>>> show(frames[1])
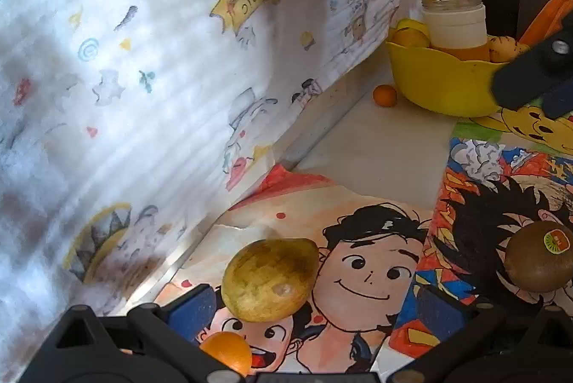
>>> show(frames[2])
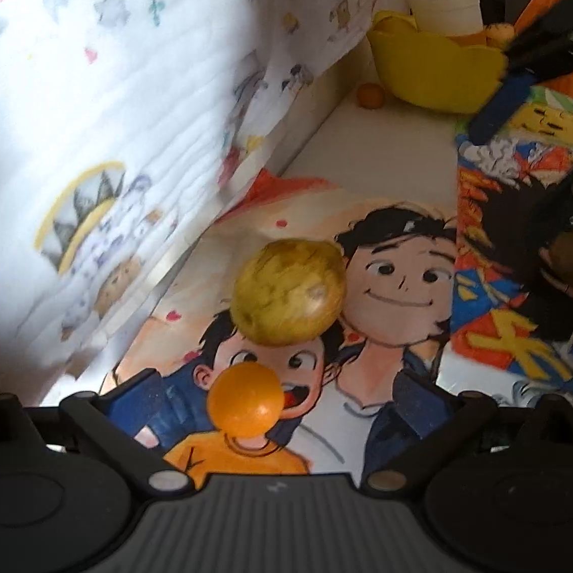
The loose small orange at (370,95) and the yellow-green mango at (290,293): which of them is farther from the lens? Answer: loose small orange
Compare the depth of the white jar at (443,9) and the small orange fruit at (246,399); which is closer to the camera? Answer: small orange fruit
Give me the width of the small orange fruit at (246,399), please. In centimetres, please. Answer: 3.2
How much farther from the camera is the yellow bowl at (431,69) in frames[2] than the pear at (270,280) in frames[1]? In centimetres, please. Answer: 13.8
